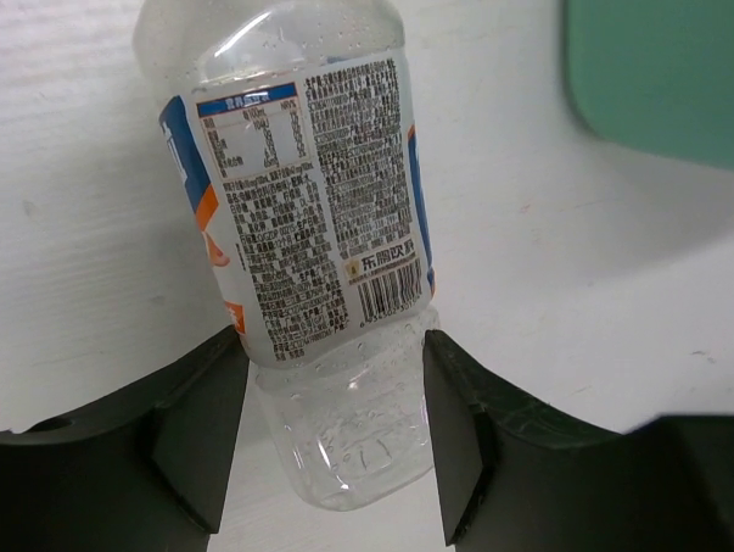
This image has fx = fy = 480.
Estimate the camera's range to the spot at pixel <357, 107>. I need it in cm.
It's roughly 10.8 cm from the lens.

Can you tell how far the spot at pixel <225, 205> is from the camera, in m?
Somewhere near 0.107 m.

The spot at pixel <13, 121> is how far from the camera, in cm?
Somewhere near 14.7 cm.

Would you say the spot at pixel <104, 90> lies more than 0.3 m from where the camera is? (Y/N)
N

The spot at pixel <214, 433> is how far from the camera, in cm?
About 11.2 cm.

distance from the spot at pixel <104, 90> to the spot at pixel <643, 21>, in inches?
That's roughly 7.4 in.

